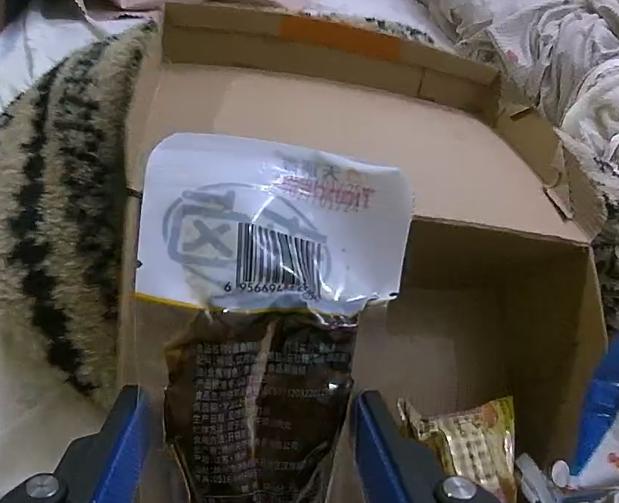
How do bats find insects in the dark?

Many bats use echolocation, making calls and listening for the echoes.

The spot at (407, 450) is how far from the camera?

Approximately 0.088 metres.

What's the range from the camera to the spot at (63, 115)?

Approximately 0.251 metres.

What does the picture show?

A gripper holds a sealed food packet with a white top and dark contents over an open cardboard box with other packets inside.

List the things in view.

Gripper jaws, cardboard box, food packet, gold wrapper, blue and white packaging, patterned fuzzy fabric, pale cloth

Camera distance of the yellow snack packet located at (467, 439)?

Approximately 0.247 metres.

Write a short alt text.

A robotic gripper with a packaged food item above an open box.

